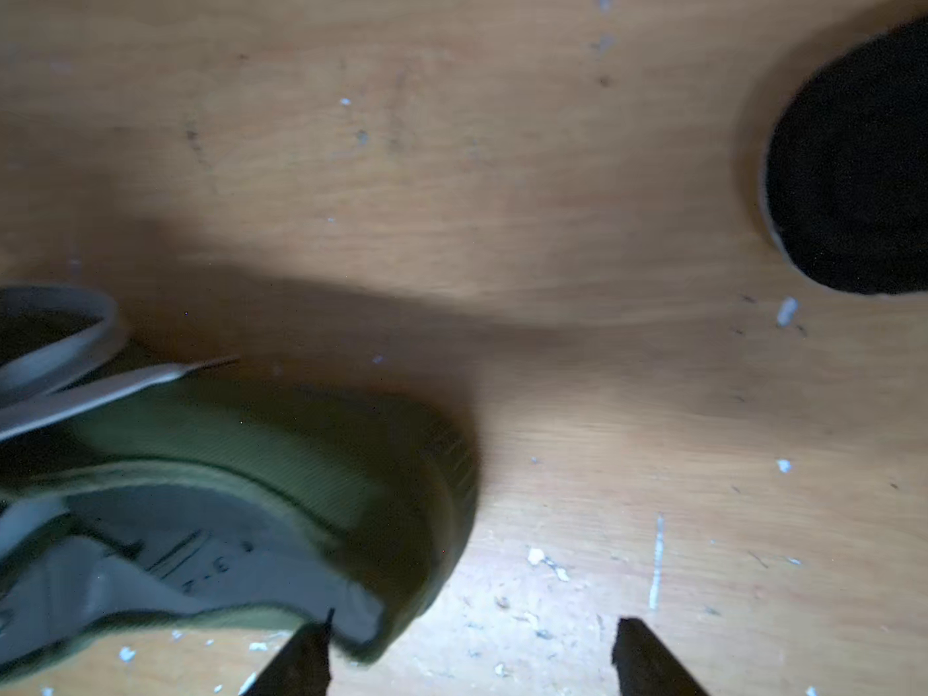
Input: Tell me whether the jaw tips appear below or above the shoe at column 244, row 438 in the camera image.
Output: below
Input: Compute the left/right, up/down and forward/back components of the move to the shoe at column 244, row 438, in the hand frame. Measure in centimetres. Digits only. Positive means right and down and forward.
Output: -6.1, -2.1, 4.4
